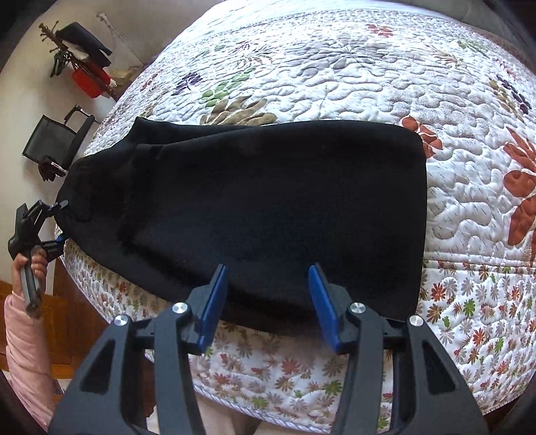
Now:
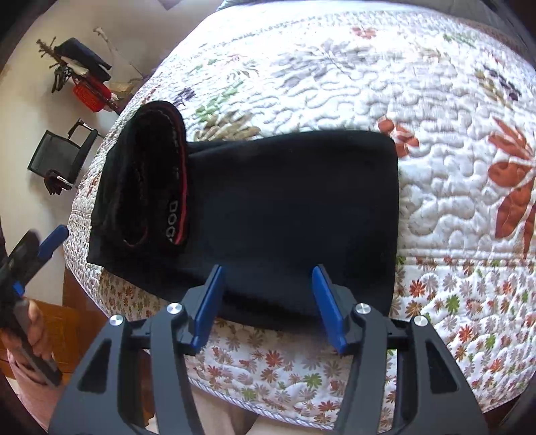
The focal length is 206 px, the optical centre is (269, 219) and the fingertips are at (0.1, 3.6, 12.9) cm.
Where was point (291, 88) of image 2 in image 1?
[309, 78]
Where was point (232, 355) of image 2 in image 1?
[243, 362]
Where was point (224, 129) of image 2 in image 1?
[235, 115]
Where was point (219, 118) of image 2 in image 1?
[229, 103]
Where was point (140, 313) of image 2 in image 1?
[135, 312]
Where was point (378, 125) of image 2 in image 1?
[402, 122]
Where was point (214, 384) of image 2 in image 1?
[220, 391]
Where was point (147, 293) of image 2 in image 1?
[144, 291]
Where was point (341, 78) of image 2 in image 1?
[362, 73]
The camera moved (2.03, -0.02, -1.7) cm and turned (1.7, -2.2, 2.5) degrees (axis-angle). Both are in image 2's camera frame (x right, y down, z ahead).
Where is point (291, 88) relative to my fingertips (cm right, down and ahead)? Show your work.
Match in image 1: (309, 78)
Lens distortion: too large to triangulate
Estimated depth ≈ 21.8 cm
Right of the camera ≈ 2.8 cm
Down from the camera ≈ -16.4 cm
From the fingertips = (right, down, depth) − fingertips = (2.8, -16.4, 21.8) − (0.1, 3.6, 12.9) = (2.7, -20.0, 8.9) cm
Between the fingers? no
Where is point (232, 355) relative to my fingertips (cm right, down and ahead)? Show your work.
Match in image 1: (243, 362)
Lens distortion: too large to triangulate
Estimated depth ≈ 14.0 cm
Right of the camera ≈ -3.0 cm
Down from the camera ≈ 11.1 cm
From the fingertips = (right, down, depth) − fingertips = (-3.0, 11.1, 14.0) − (0.1, 3.6, 12.9) = (-3.1, 7.5, 1.1) cm
Between the fingers? no
